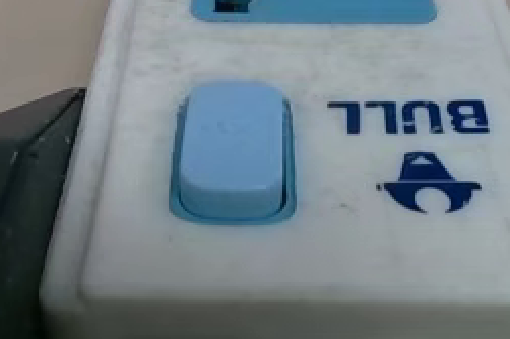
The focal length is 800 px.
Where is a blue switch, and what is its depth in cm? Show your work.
Location: (230, 177)
Edge pixels: (175, 152), (291, 152)
Size in the image = 291 - 175 = 116 px
Real size: about 1.2 cm
Depth = focal length * real size / size in the image = 800 * 1.2 / 116 = 8.3 cm
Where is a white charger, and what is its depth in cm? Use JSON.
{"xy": [330, 256], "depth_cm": 7.4}
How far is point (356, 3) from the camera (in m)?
0.110
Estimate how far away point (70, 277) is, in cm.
7.2
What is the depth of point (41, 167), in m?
0.077
